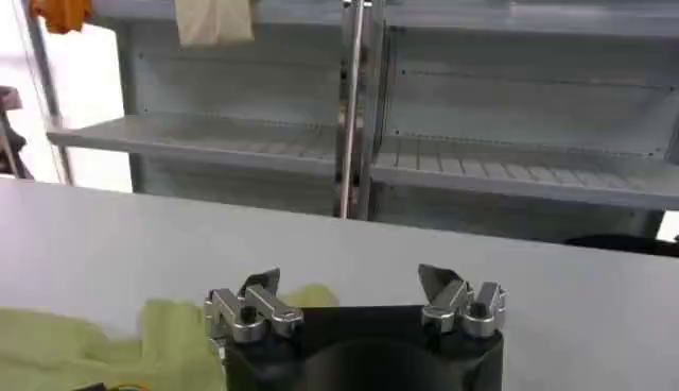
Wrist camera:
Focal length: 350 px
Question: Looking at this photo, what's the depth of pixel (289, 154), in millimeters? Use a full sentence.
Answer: Seen from the camera, pixel (289, 154) lies at a depth of 974 mm.

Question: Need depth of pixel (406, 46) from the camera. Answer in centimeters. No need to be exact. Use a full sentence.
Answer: Pixel (406, 46) sits 114 cm from the camera.

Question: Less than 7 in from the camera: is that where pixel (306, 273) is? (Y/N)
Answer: N

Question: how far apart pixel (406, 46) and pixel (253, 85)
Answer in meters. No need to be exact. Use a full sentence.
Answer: The actual distance between pixel (406, 46) and pixel (253, 85) is close to 0.56 m.

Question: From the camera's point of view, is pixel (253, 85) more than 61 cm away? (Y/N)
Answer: Y

